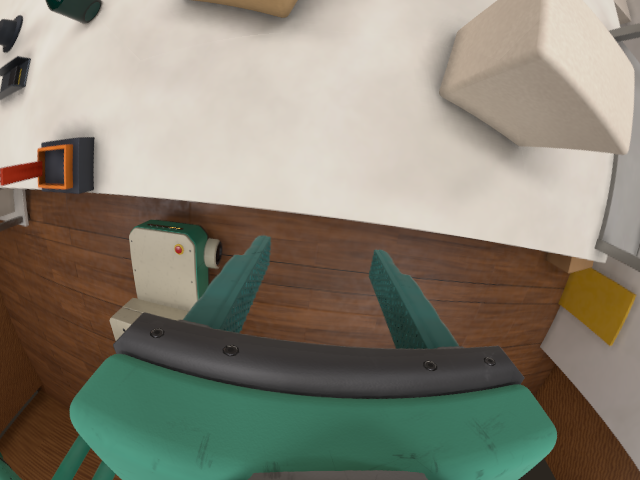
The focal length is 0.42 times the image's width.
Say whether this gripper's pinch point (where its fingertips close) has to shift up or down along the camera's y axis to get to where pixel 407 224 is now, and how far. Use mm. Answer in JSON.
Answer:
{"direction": "up", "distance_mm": 35}

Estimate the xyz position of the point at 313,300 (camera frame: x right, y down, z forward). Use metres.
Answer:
(-0.033, 0.305, 1.315)

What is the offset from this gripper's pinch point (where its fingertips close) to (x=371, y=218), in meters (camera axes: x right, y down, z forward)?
(0.067, -0.042, 0.139)

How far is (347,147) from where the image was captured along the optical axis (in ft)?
1.047

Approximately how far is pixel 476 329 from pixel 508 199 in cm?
140.8

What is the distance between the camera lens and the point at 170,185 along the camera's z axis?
1.087 ft

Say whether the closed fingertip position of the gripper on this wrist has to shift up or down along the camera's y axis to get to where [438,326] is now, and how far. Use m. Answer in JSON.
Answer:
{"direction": "down", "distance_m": 0.026}

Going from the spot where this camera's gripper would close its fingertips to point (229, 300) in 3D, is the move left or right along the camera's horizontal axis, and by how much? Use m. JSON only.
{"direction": "left", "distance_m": 0.041}

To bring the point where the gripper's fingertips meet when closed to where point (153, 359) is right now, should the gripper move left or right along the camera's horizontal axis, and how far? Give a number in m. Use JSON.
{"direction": "left", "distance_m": 0.045}

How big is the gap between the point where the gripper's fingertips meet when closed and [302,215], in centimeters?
98.5

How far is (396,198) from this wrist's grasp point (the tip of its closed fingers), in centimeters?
17.9

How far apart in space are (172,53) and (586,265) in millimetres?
2041

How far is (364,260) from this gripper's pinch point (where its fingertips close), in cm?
106.5

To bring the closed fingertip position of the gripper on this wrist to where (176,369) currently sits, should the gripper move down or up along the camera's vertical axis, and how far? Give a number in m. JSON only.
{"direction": "down", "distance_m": 0.020}

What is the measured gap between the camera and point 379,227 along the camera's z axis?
1.199 metres

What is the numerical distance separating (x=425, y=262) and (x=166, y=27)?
1.321 meters

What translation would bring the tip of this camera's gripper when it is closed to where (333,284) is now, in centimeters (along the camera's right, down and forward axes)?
(6.5, 20.4, 107.9)

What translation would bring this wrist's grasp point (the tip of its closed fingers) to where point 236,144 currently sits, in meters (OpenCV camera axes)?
(-0.109, -0.137, 0.109)

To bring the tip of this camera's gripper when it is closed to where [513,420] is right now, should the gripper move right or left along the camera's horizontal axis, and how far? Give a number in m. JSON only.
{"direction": "right", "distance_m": 0.050}

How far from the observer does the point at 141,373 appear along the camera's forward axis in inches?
1.95
